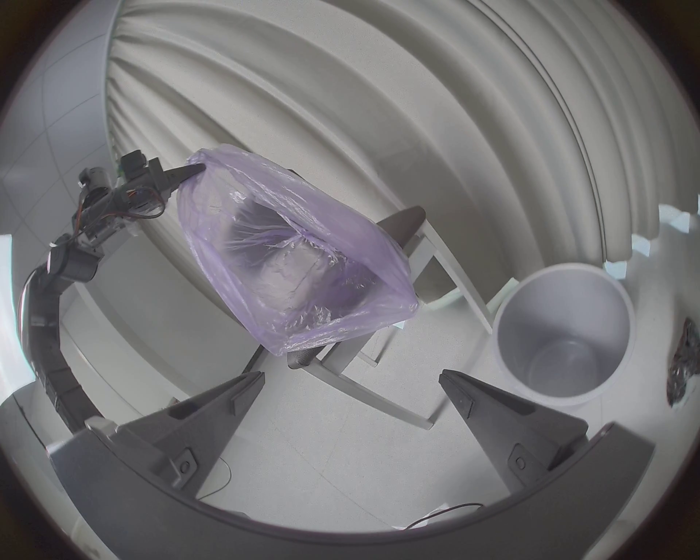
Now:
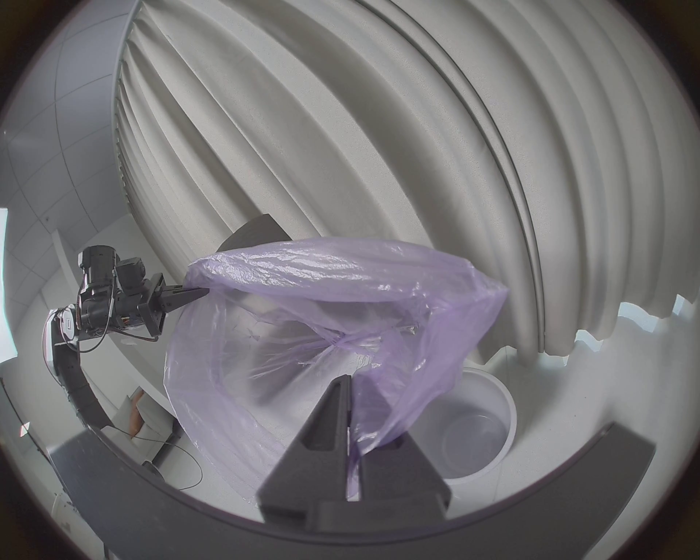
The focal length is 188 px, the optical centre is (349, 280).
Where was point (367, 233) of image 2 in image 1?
[402, 144]
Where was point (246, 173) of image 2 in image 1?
[256, 126]
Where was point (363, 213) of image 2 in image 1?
[394, 124]
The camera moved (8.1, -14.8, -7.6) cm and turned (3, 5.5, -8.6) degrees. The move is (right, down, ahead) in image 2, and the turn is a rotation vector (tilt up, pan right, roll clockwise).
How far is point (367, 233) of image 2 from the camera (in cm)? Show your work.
Same point in image 1: (402, 144)
Lens distortion: too large to triangulate
Depth by eye ≈ 45.7 cm
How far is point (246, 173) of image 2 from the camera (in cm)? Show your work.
Same point in image 1: (256, 126)
Lens distortion: too large to triangulate
Depth by eye ≈ 52.9 cm
